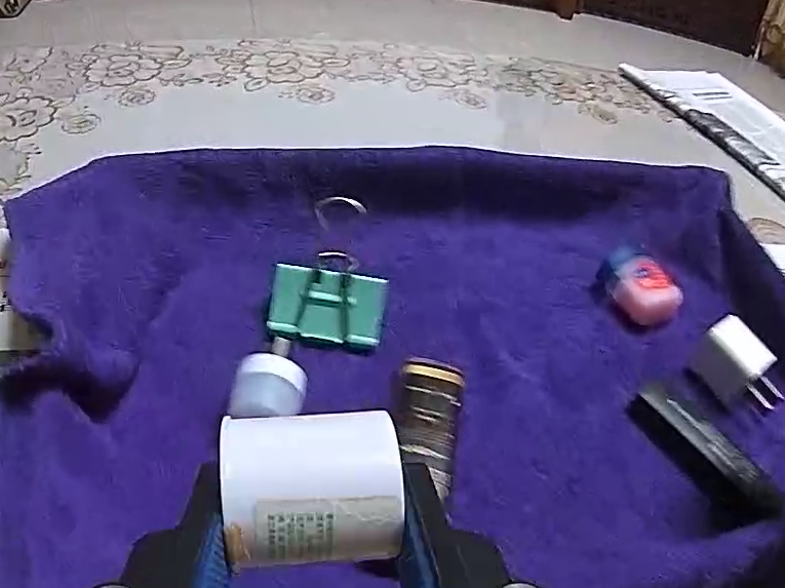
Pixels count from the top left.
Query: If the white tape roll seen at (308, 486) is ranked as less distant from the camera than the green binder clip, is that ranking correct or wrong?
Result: correct
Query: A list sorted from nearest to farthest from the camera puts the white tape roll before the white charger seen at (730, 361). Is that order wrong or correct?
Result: correct
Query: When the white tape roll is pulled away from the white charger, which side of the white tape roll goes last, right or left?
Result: right
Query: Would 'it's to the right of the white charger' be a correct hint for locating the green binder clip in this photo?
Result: no
